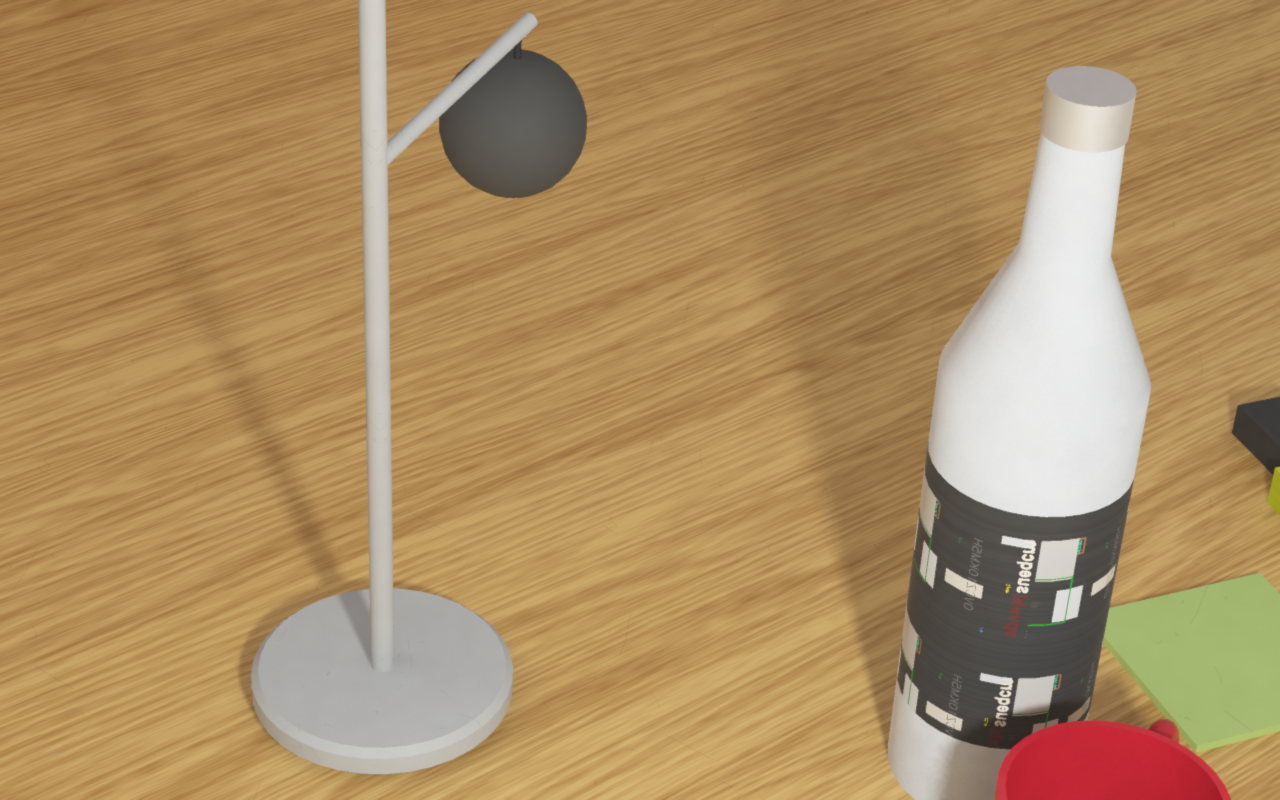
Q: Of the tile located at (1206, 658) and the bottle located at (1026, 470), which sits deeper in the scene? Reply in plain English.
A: The tile is farther.
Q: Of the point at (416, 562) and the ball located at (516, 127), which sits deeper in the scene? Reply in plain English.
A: The point at (416, 562) is farther.
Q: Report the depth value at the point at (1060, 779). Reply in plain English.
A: Close to 906 millimetres.
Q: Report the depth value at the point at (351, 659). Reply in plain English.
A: That's 1013 millimetres.
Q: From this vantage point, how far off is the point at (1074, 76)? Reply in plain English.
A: The point at (1074, 76) sits about 838 millimetres away.
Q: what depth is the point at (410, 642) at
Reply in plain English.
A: Somewhere near 1023 millimetres.
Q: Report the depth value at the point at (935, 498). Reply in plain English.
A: 911 millimetres from the camera.
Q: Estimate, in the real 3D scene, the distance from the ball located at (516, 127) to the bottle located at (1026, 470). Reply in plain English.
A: 227 millimetres
